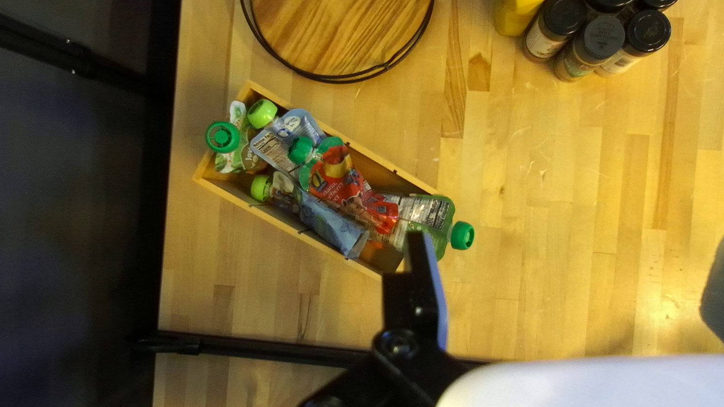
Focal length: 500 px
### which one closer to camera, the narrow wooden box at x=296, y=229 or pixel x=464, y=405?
Pixel x=464, y=405.

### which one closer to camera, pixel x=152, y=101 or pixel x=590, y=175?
Pixel x=590, y=175.

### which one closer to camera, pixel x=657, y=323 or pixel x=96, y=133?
Pixel x=657, y=323.

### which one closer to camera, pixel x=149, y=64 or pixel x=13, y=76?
Pixel x=13, y=76.

